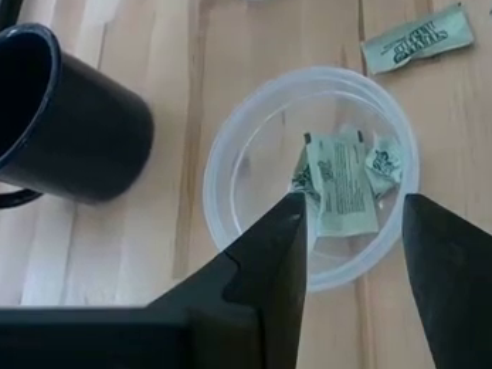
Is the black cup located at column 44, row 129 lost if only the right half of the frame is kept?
yes
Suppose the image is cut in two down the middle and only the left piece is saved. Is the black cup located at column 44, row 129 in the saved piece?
yes
